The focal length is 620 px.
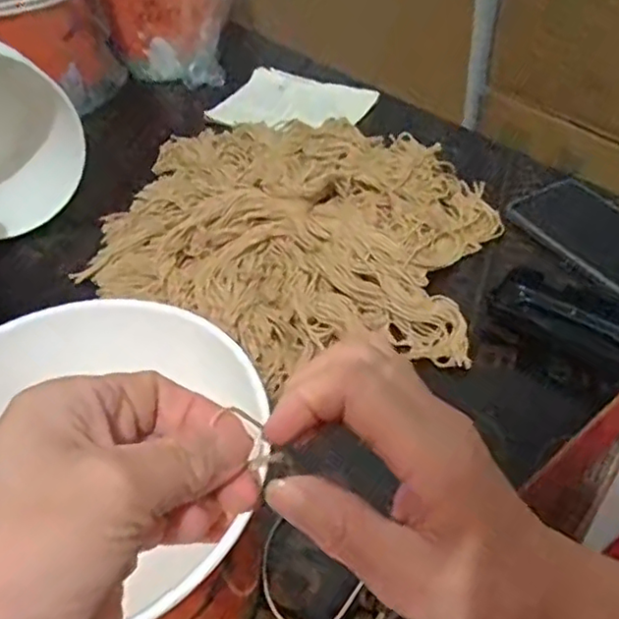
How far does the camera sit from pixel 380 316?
0.465 m

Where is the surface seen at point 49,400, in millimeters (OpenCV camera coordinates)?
(-81, 28, 194)

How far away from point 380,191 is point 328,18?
371 millimetres

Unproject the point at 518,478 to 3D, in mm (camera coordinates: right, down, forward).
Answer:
(151, 122, 449)

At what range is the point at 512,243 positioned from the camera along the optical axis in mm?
547

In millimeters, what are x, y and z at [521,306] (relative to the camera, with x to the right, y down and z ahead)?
(162, -3, 477)

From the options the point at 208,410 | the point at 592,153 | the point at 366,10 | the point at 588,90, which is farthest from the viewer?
the point at 592,153

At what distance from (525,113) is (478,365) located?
1.152m

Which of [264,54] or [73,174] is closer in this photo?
[73,174]

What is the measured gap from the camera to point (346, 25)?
2.598 feet

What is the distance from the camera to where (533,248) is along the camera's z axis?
532mm

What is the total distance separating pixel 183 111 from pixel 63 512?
702 millimetres

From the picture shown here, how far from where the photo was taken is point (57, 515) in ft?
0.531

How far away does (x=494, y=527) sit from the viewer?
0.702 feet

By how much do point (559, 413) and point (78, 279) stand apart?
0.397 meters

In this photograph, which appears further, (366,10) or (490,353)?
(366,10)

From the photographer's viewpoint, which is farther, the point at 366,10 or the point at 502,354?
the point at 366,10

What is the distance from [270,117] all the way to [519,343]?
1.374 feet

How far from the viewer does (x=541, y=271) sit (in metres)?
0.490

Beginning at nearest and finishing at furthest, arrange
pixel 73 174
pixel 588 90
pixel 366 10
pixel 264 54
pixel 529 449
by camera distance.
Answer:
pixel 529 449 < pixel 73 174 < pixel 366 10 < pixel 264 54 < pixel 588 90

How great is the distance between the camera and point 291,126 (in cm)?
63.3

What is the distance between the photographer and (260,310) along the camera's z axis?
17.16 inches

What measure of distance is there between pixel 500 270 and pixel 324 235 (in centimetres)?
14.7
